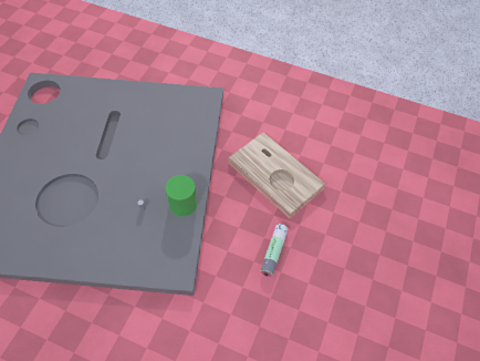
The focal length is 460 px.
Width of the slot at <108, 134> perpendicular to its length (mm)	11 mm
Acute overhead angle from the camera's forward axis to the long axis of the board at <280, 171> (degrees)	45 degrees
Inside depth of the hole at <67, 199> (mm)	4 mm
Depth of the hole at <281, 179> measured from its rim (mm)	6 mm
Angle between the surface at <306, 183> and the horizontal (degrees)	0 degrees
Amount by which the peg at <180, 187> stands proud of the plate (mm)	27 mm
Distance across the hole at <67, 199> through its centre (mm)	52 mm
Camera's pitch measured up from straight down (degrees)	33 degrees
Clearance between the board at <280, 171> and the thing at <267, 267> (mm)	13 mm
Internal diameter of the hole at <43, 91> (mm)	32 mm
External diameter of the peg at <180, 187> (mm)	24 mm
